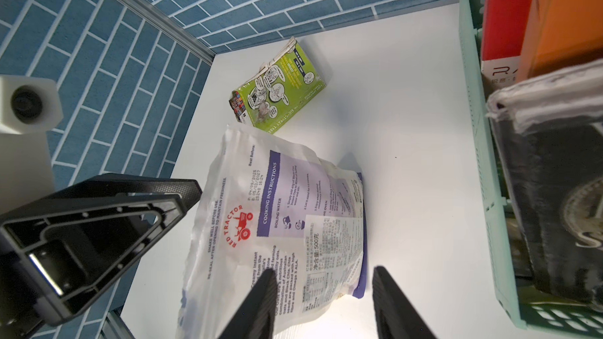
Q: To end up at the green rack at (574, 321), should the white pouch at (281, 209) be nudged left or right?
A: Right.
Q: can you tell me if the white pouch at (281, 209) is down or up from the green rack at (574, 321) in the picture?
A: Up.
